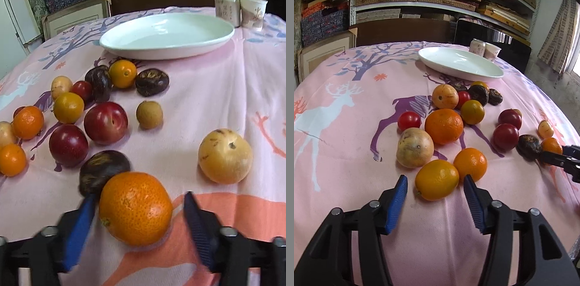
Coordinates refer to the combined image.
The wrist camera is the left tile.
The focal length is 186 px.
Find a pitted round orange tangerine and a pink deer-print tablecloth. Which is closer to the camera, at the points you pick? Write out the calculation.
Pitted round orange tangerine: pixel (135, 208), depth ≈ 9.4 cm
Pink deer-print tablecloth: pixel (244, 100), depth ≈ 18.0 cm
Compare the depths: 9.4 < 18.0
Closer: pitted round orange tangerine
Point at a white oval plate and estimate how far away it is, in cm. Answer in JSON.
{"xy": [126, 52], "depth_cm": 24.9}
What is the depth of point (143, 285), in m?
0.095
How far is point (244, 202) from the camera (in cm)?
11.7
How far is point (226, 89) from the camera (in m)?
0.198
